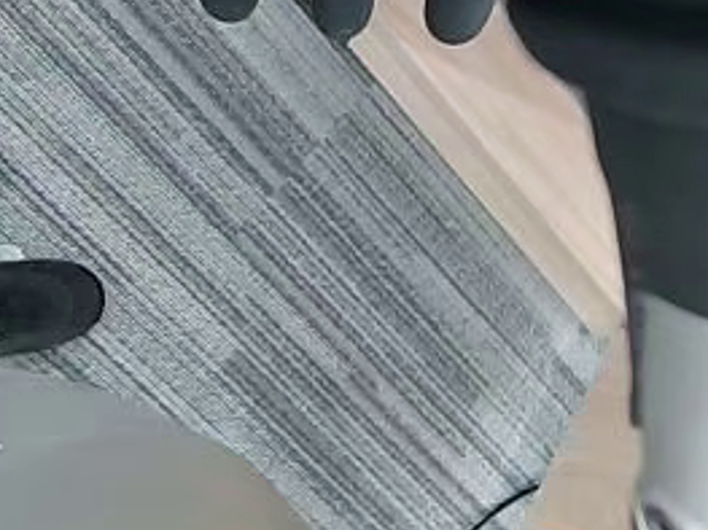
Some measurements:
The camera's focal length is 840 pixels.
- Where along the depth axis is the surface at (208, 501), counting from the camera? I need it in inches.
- It's 5.6in away.
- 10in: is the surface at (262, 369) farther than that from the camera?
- Yes.
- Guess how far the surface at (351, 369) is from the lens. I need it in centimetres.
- About 75.6cm from the camera.
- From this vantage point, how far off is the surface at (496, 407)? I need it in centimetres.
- It's 83.3cm away.
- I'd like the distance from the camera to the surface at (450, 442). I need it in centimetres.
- That's 80.7cm.
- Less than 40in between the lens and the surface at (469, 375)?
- Yes.
